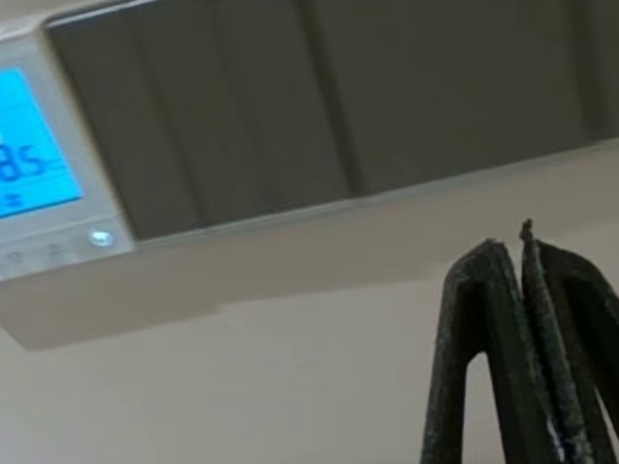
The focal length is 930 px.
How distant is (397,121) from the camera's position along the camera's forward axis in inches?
13.31

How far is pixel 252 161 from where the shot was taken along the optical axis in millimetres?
347

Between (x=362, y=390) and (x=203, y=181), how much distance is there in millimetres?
124

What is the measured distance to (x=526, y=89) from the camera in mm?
331

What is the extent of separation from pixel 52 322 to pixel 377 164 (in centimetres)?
16.3

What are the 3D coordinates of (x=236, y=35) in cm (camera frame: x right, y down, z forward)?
(-2.4, -6.7, 33.0)

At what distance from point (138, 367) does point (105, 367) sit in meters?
0.01

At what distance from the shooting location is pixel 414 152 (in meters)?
0.34

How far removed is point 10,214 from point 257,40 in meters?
0.12

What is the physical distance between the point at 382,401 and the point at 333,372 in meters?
0.03

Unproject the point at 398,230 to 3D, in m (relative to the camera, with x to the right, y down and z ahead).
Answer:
(0.037, 0.000, 0.373)

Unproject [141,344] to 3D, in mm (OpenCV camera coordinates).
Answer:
(-72, 50, 411)

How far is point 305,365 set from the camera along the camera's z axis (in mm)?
408

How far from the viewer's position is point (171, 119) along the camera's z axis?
13.52 inches

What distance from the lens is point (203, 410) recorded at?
0.43 m

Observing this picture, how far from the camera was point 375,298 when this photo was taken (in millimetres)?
388

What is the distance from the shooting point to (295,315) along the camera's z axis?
1.299 ft

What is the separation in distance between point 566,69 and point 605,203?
6.7cm
